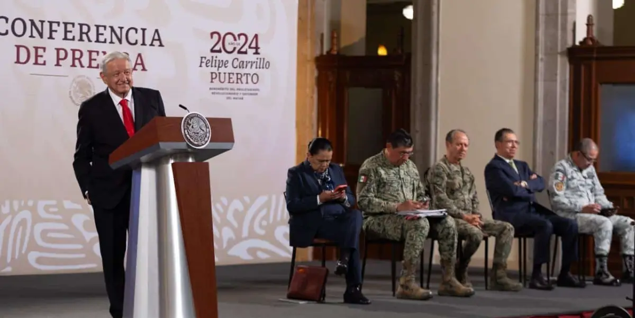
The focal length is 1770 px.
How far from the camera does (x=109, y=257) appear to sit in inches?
284

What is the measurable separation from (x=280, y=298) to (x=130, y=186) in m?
4.13

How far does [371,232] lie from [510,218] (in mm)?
1675

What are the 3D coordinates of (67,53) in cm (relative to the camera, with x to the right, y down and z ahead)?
(-188, -79, 1333)

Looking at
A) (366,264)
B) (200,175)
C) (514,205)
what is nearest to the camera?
(200,175)

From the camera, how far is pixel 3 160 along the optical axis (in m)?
13.0

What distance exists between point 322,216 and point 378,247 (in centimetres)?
581

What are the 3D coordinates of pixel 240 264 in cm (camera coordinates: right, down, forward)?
(-65, 89, 1494)

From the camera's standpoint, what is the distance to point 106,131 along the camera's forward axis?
23.6 feet

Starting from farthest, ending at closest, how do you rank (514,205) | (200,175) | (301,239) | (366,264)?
(366,264)
(514,205)
(301,239)
(200,175)

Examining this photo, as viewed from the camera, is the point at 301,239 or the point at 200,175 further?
the point at 301,239

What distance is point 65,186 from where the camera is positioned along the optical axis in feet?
44.1

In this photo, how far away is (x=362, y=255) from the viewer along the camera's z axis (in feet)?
54.1

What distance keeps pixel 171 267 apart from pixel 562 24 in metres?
9.29

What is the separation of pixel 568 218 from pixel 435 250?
2501mm

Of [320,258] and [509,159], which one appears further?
[320,258]

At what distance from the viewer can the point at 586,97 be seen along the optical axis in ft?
48.4

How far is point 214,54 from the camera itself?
14573mm

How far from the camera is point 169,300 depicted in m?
5.80

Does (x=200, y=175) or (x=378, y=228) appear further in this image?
(x=378, y=228)

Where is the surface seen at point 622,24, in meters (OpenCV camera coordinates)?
(3.40, -1.50, 19.75)

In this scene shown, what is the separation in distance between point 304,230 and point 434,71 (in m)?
4.71

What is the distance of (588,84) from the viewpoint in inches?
580
